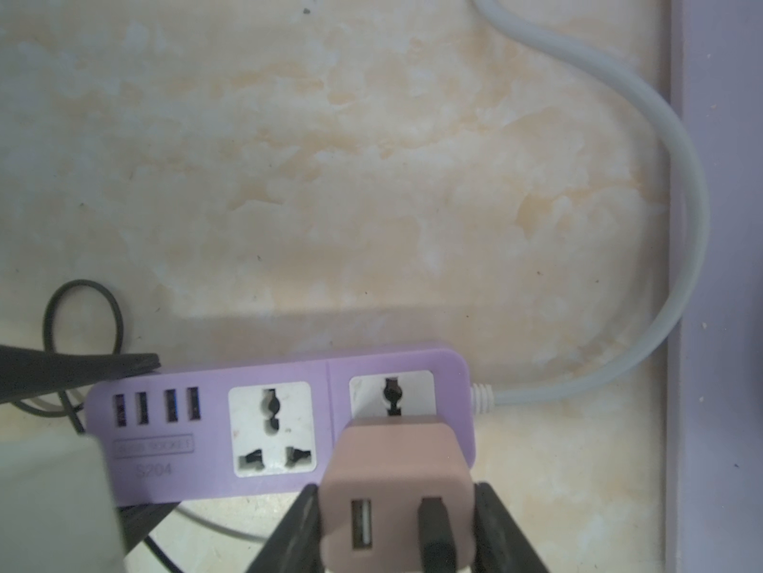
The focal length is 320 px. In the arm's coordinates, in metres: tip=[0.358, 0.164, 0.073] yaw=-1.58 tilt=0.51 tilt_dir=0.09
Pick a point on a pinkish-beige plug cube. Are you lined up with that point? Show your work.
Pinkish-beige plug cube: pixel (391, 466)
Where the gripper would land: (398, 478)
Offset right in the image ≈ -0.001 m
Offset up in the image ≈ 0.009 m
Image right, in the arm's axes = (cos(yaw), sin(yaw)) = (cos(-1.58), sin(-1.58)) = (-0.009, -1.000)
Image up, in the arm's axes = (-sin(yaw), cos(yaw)) = (1.000, -0.009)
Move = offset right * image right + offset up * image up = -0.001 * (-0.009, -1.000) + 0.009 * (1.000, -0.009) = (0.009, 0.001) m
Target = tip + move = (0.358, 0.164) + (0.009, 0.001) = (0.367, 0.165) m
Length of the move = sqrt(0.009^2 + 0.001^2) = 0.009 m
Lined up (within 0.02 m)? 0.009 < 0.02, so yes
